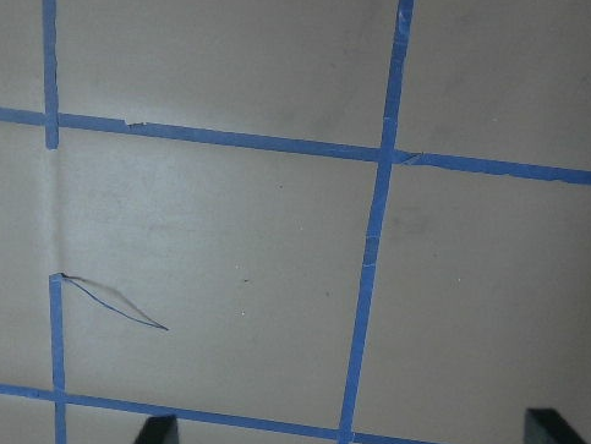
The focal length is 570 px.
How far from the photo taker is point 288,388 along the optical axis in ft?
1.54

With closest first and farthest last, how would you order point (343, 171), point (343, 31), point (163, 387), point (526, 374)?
point (343, 31) < point (343, 171) < point (526, 374) < point (163, 387)

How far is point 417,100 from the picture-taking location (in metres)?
0.39

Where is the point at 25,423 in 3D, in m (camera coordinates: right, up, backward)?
(-0.238, -0.178, -0.505)

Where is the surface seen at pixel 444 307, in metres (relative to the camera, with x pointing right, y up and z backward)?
(0.115, -0.066, -0.435)

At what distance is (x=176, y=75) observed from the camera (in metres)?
0.40

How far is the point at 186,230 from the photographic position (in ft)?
1.43

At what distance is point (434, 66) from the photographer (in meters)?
0.38

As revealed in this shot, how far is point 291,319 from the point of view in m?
0.45

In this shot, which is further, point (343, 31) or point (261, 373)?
point (261, 373)

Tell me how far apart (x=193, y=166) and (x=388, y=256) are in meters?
0.16

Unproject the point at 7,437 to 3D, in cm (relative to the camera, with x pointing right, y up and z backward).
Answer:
(-25.6, -19.2, -51.1)

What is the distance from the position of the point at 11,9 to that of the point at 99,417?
0.33 metres

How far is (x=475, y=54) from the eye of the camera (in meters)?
0.38

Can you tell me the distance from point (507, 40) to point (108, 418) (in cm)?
43.6

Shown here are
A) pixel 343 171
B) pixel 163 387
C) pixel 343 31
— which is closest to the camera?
pixel 343 31

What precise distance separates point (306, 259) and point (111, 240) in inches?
5.98

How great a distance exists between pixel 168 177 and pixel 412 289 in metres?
0.20

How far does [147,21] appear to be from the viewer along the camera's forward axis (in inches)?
15.47

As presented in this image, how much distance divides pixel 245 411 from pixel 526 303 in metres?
0.24

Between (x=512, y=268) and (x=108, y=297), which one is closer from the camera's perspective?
(x=512, y=268)

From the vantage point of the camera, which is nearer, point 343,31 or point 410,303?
point 343,31

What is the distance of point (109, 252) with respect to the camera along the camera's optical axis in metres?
0.45
